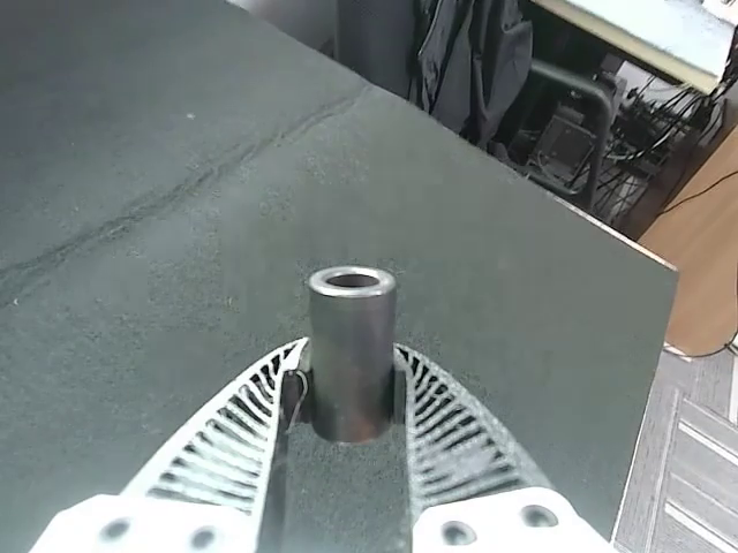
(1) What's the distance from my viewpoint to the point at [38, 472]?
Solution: 20.7 centimetres
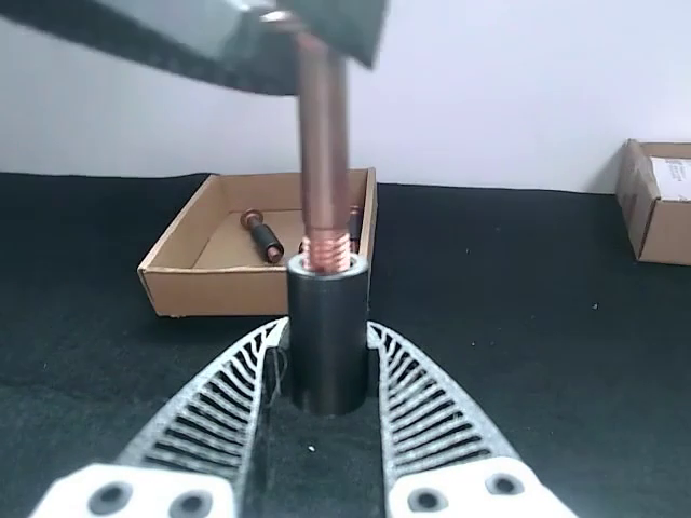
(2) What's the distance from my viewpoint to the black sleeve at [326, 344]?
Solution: 11.8 centimetres
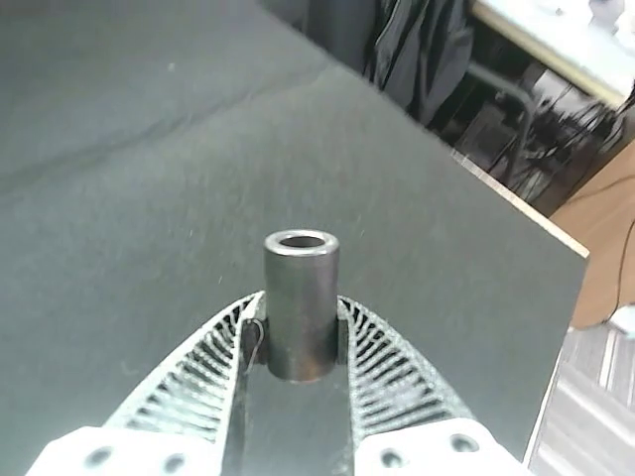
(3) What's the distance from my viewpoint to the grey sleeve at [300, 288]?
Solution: 11.6 centimetres
